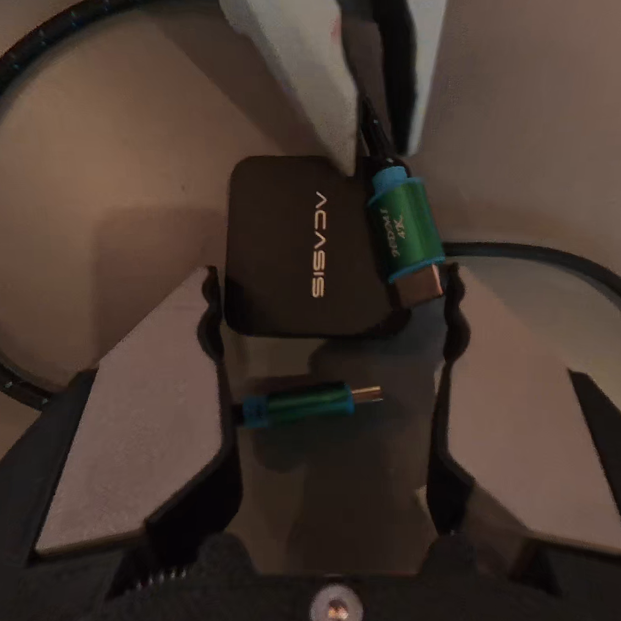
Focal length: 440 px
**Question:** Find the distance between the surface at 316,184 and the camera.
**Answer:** 148 millimetres

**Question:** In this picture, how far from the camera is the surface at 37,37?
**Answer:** 173 millimetres

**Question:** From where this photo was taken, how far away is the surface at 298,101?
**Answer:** 126 millimetres

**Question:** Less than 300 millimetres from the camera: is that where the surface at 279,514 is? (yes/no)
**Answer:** yes

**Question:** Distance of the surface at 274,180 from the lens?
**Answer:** 150 millimetres

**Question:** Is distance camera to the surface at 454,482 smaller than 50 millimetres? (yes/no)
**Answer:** no

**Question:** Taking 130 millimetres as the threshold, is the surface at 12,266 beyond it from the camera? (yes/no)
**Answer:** yes

